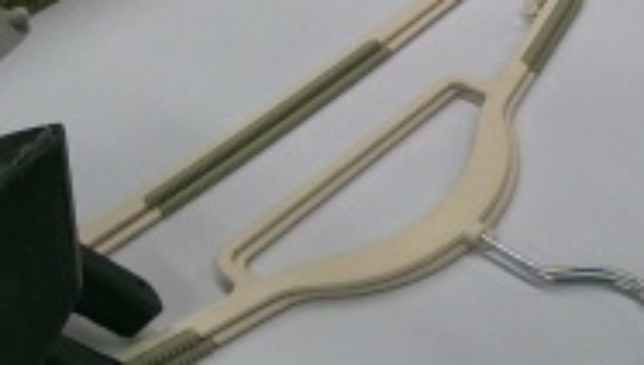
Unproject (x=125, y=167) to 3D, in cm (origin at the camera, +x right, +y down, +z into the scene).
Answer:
(-9.3, -0.8, 36.1)

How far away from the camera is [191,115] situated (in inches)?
15.11

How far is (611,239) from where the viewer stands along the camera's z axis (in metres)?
0.286

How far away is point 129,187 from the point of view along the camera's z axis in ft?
1.148

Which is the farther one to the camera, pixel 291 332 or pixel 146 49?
pixel 146 49

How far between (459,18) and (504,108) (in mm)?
89

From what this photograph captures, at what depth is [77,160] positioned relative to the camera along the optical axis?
14.62 inches

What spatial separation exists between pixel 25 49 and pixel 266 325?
271 mm

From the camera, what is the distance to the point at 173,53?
16.94 inches

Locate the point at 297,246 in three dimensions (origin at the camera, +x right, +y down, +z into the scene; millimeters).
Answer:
(-9, 25, 309)

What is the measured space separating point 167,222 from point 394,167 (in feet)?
0.335

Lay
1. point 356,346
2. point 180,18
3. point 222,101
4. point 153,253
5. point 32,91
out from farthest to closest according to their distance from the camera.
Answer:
1. point 180,18
2. point 32,91
3. point 222,101
4. point 153,253
5. point 356,346

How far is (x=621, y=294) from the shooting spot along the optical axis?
268 millimetres

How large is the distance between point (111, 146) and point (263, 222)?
0.104 m

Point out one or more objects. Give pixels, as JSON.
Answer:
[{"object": "hanger", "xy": [390, 194]}]

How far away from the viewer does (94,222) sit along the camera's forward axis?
13.05 inches

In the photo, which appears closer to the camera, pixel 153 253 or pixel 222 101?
pixel 153 253

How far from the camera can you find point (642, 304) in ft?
0.864
